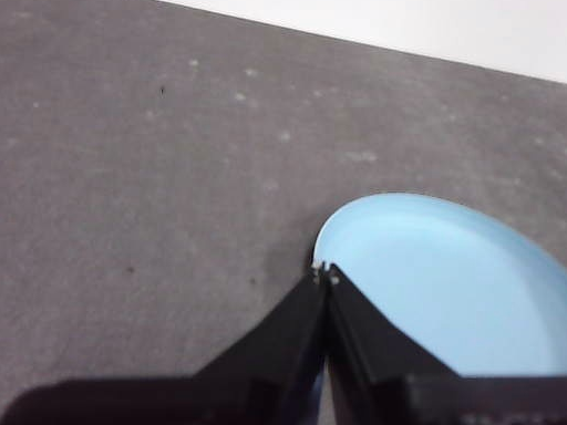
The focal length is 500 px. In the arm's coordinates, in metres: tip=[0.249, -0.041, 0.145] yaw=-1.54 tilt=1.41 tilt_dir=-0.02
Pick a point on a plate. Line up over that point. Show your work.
Plate: at (472, 290)
Where the gripper would land: below the picture
Offset right in the picture ≈ 0.144 m
Offset up in the picture ≈ 0.172 m
Picture right, in the arm's axes = (cos(yaw), sin(yaw)) = (cos(-1.54), sin(-1.54)) = (0.031, -1.000)
Picture up, in the arm's axes = (-sin(yaw), cos(yaw)) = (1.000, 0.031)
Move = offset right × picture right + offset up × picture up = 0.144 × (0.031, -1.000) + 0.172 × (1.000, 0.031) = (0.176, -0.139) m
Goal = tip + move = (0.249, -0.041) + (0.176, -0.139) = (0.425, -0.180) m
Distance to move = √(0.176² + (-0.139)²) = 0.224 m
Lined up before the move (within 0.02 m)? 0.224 ≥ 0.02, so no
